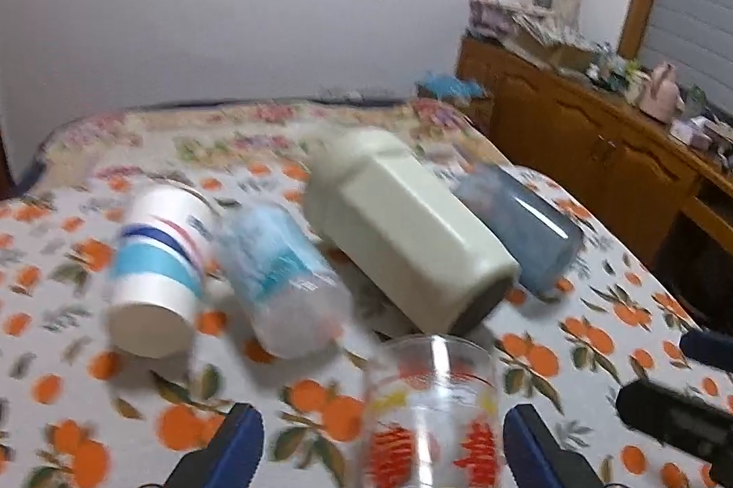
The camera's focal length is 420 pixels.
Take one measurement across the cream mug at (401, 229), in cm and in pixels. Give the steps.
Real size ≈ 7.4 cm
Edge pixels: (362, 271), (444, 184)
Size in pixels = √((444 − 362)² + (271 − 184)²) = 120 px
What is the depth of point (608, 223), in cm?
143.9
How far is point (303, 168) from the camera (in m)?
0.403
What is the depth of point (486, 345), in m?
0.270
